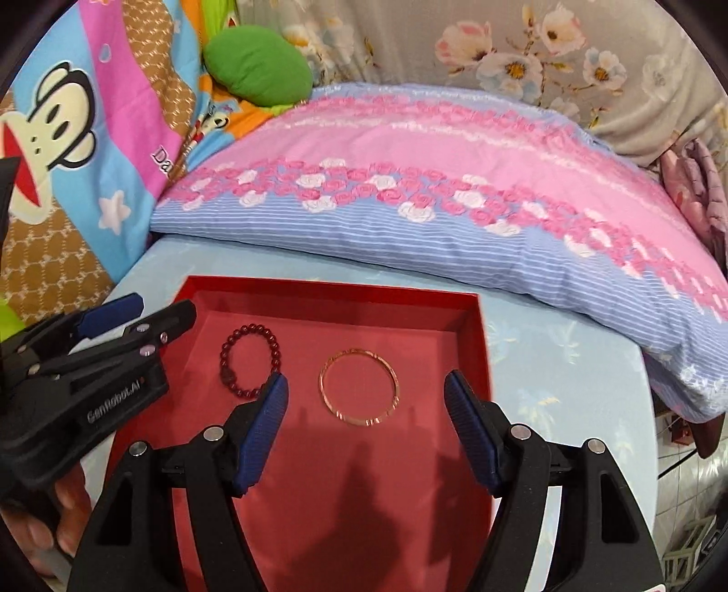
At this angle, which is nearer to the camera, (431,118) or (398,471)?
(398,471)

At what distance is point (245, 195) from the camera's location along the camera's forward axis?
31.5 cm

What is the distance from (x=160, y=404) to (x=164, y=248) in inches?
10.01

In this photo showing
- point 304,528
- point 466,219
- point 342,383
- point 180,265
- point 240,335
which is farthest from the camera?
point 180,265

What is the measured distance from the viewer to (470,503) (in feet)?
0.459

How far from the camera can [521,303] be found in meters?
0.240

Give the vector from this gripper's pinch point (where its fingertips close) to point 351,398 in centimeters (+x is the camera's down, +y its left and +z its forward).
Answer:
(2.9, 1.1, 6.5)

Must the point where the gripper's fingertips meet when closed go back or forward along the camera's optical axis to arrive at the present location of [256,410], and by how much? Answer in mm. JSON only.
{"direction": "back", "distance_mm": 44}

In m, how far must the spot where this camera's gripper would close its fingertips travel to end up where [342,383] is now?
0.077

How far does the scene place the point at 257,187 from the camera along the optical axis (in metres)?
0.324

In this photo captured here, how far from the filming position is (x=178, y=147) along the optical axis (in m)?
0.349

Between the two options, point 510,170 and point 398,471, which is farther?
point 510,170

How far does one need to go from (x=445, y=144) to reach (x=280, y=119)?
0.395m

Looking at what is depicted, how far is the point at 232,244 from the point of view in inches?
12.35

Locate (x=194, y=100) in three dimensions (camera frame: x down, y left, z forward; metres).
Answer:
(-0.404, 0.337, 0.364)

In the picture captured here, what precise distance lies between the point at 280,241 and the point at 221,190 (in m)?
0.155

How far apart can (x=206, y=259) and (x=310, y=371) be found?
0.674 feet

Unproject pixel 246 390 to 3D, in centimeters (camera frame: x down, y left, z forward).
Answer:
(6.4, 9.0, 19.3)

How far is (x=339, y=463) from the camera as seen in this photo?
16.5cm

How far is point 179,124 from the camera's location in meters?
0.342

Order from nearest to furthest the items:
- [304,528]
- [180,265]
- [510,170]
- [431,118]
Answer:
1. [304,528]
2. [180,265]
3. [510,170]
4. [431,118]

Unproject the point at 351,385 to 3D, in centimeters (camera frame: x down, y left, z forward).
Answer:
(5.8, 1.1, 20.0)

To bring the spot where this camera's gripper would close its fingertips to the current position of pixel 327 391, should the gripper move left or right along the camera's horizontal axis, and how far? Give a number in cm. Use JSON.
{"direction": "left", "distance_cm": 2.8}

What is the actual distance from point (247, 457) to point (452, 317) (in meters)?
0.175

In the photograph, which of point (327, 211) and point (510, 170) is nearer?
point (327, 211)

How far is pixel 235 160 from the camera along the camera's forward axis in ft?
1.298

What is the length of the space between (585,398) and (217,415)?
0.983 feet
